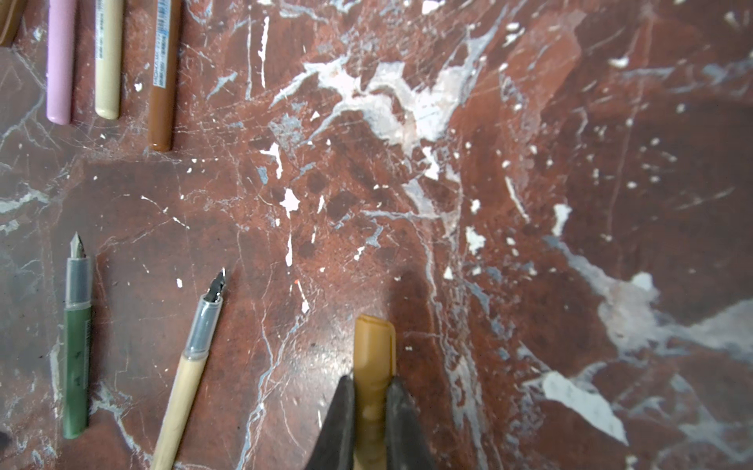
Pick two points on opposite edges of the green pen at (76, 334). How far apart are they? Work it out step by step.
Physical size ≈ 12.1 cm
Opposite edges: (73, 437), (80, 238)
Size in pixels = √((80 - 73)² + (437 - 238)²) = 199 px
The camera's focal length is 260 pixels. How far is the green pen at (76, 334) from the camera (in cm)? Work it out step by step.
Distance = focal length × physical size / size in pixels = 260 × 12.1 / 199 = 15.8 cm
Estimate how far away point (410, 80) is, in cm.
10.7
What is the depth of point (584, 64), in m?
0.088
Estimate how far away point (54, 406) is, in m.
0.191
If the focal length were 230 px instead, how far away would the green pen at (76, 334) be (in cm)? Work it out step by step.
Distance = focal length × physical size / size in pixels = 230 × 12.1 / 199 = 14.0 cm
